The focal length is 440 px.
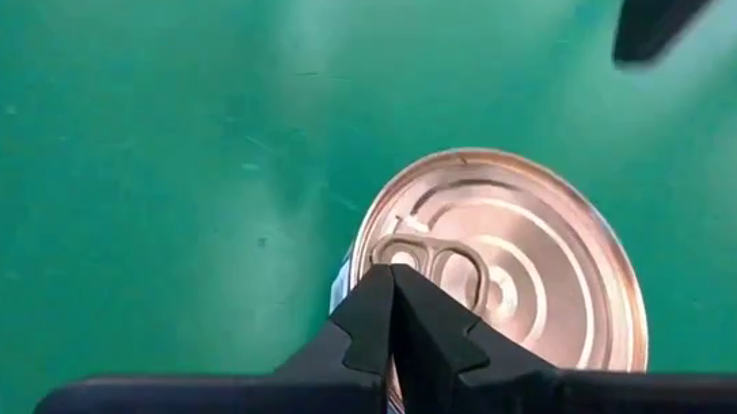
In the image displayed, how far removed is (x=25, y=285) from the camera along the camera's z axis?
104 millimetres

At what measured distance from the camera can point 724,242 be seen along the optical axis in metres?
0.169

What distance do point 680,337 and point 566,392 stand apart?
14.8cm

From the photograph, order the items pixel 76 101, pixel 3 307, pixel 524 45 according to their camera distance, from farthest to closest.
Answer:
pixel 524 45, pixel 76 101, pixel 3 307

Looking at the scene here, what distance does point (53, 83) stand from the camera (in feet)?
0.398

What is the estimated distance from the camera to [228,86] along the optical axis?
13.5cm

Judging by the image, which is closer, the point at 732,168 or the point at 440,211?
the point at 440,211

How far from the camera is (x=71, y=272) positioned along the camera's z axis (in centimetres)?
10.7

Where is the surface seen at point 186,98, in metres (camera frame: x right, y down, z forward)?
(-0.055, -0.033, 0.130)

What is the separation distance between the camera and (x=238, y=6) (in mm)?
146

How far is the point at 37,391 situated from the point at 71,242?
36 mm

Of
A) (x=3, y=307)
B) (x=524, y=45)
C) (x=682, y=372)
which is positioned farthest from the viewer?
(x=524, y=45)

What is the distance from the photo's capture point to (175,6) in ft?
0.459

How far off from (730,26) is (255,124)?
9.18 inches

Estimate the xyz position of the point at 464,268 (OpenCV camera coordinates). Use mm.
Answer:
(26, 17, 120)

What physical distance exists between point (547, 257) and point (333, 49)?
0.096 m

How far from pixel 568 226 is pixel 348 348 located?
8.4cm

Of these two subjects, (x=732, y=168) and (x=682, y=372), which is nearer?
(x=682, y=372)

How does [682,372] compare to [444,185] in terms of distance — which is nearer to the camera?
[444,185]

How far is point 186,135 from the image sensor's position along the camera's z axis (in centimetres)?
12.7

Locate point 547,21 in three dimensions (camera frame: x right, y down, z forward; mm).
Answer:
(74, -77, 183)

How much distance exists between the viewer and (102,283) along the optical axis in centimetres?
10.8

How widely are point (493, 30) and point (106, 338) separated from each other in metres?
0.166
